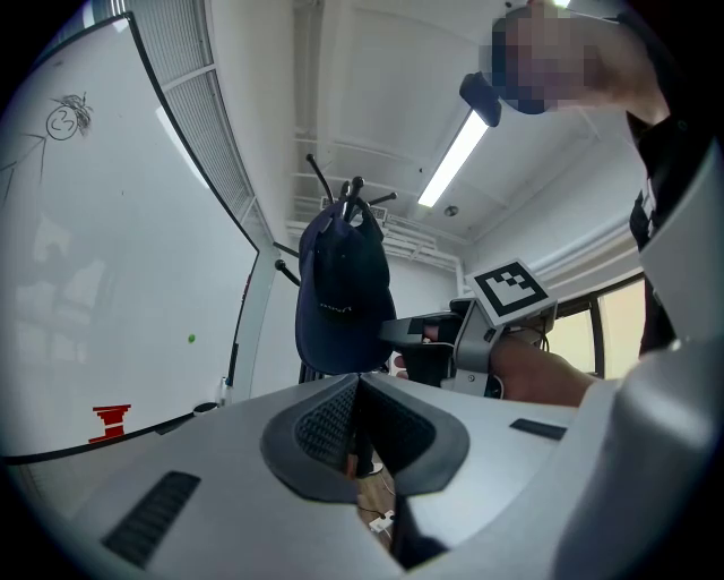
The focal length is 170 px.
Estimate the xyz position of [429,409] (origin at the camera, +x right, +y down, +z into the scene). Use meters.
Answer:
(0.029, 0.051, 0.061)

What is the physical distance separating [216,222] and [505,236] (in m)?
3.188

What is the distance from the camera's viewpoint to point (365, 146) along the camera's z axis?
175.3 centimetres

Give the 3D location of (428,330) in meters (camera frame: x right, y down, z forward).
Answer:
(0.068, 0.042, 0.163)

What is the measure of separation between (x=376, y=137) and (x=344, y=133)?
38.1 cm

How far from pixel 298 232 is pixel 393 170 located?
1600 millimetres

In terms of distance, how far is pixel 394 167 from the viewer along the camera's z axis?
1966 millimetres

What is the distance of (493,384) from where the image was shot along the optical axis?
110mm

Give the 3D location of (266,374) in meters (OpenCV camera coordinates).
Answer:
(-1.156, 1.049, 1.817)

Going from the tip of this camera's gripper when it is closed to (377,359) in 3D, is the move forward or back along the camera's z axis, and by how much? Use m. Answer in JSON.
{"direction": "forward", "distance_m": 0.097}

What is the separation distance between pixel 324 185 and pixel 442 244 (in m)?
2.900

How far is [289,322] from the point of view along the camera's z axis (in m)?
2.097

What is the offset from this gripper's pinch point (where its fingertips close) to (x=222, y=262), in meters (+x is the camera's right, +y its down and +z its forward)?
(-0.627, -0.174, 0.528)

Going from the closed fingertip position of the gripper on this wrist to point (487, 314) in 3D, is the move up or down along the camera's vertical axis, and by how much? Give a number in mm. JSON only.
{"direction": "up", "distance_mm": 33}

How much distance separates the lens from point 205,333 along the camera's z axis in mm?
557

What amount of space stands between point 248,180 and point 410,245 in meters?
2.219

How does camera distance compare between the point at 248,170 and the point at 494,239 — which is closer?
the point at 248,170

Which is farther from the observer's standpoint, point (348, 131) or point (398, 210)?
point (398, 210)

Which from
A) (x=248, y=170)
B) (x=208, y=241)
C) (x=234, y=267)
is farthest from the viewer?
(x=248, y=170)

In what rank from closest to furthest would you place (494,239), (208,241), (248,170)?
(208,241), (248,170), (494,239)

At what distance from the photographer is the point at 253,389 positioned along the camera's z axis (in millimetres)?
1715

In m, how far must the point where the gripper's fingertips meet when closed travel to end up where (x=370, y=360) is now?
0.102

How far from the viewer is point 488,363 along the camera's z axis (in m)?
0.108

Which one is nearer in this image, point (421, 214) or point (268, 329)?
point (268, 329)

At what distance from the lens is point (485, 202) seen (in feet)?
6.744

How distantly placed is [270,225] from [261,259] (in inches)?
16.03

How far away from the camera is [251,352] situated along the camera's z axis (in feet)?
5.697
